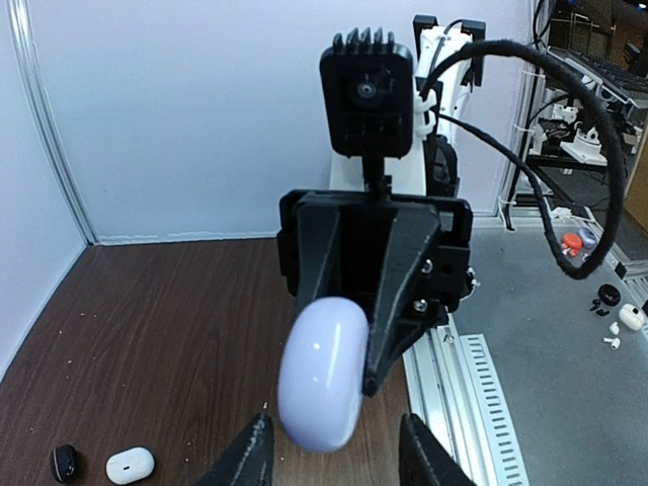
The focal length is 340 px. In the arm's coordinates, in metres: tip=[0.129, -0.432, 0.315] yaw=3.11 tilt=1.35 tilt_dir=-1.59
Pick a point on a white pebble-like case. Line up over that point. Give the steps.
White pebble-like case: at (131, 465)
Where the gripper would land: (336, 429)
Gap right in the image ≈ -0.260 m
Gap up in the image ≈ 0.047 m (measured in the arm's xy plane; from this camera angle, the point appears below the landing spot)
Image right, in the arm's axes = (cos(yaw), sin(yaw)) = (cos(3.11), sin(3.11)) = (-1.000, 0.032)
Image up, in the arm's axes = (-sin(yaw), cos(yaw)) = (-0.032, -1.000)
Move = gap right * image right + gap up * image up = -0.260 * (-1.000, 0.032) + 0.047 * (-0.032, -1.000) = (0.258, -0.055) m
Goal = tip + move = (0.129, -0.432) + (0.258, -0.055) = (0.387, -0.487) m
Distance to move = sqrt(0.258^2 + (-0.055)^2) = 0.264 m
Lined up before the move (within 0.02 m)? 0.264 >= 0.02, so no
